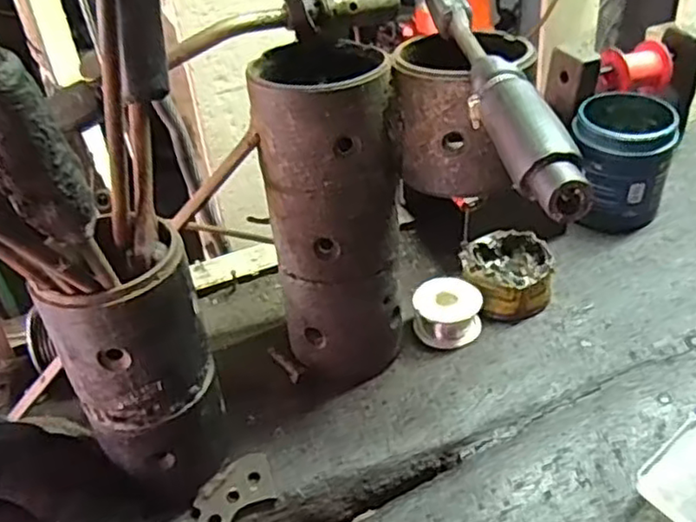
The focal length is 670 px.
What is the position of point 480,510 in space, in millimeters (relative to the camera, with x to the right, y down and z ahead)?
(83, 156, 419)

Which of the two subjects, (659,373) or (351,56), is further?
(659,373)

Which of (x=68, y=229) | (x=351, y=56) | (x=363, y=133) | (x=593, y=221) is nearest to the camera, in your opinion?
(x=68, y=229)

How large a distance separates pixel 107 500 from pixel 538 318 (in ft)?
1.14

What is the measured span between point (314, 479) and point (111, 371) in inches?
6.38

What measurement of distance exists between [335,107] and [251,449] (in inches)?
9.45

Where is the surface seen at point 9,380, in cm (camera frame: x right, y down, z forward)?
(-27.0, 9.5, 53.8)

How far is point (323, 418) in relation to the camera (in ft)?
1.60

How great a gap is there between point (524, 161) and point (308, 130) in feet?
0.49

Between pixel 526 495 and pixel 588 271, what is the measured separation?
0.24 metres

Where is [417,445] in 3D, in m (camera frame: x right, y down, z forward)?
(0.048, 0.127, 0.463)

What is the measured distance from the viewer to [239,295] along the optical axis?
0.60m

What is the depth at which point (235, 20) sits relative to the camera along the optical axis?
1.380 feet

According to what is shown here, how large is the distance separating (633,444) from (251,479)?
0.26 meters

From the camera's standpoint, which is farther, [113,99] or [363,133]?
[363,133]

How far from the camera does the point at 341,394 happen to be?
0.50 metres

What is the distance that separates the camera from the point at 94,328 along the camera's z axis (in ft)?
1.11

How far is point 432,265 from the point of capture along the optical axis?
0.62m

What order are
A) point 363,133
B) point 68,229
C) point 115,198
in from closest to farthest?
point 68,229 < point 115,198 < point 363,133

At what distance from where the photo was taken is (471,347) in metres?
0.53

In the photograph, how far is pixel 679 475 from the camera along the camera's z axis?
15.83 inches

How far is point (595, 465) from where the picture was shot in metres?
0.44

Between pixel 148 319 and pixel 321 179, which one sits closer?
pixel 148 319
